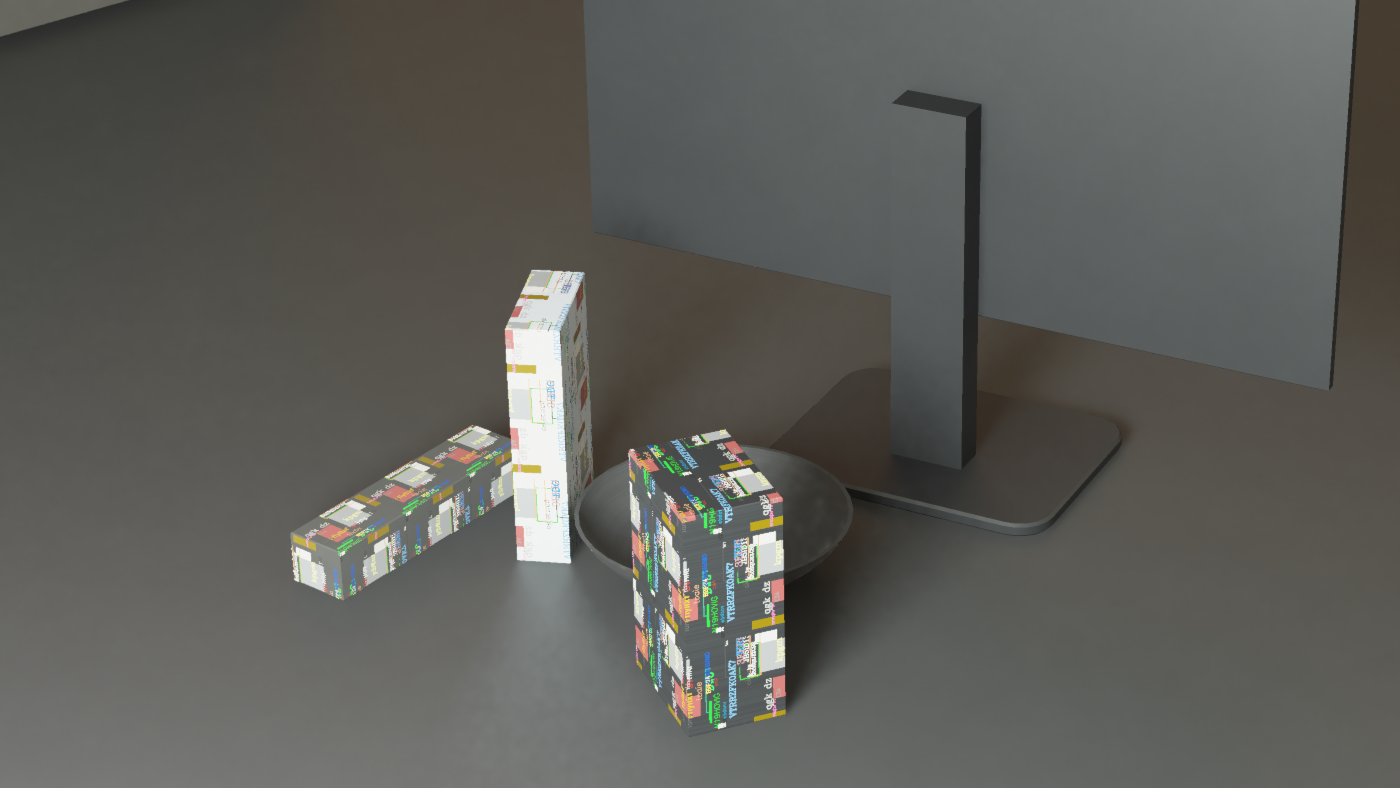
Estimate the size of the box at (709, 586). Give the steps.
Real size ≈ 18.6 cm
Edges: (704, 434), (715, 730)
Size in pixels = sqrt((715 - 704)^2 + (730 - 434)^2) = 296 px
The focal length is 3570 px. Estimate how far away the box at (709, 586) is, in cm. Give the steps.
Depth = focal length * real size / size in pixels = 3570 * 18.6 / 296 = 224.3 cm
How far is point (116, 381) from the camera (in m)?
2.676
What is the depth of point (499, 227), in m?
2.896
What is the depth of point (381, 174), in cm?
299.2
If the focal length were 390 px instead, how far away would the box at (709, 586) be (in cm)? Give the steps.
Depth = focal length * real size / size in pixels = 390 * 18.6 / 296 = 24.5 cm
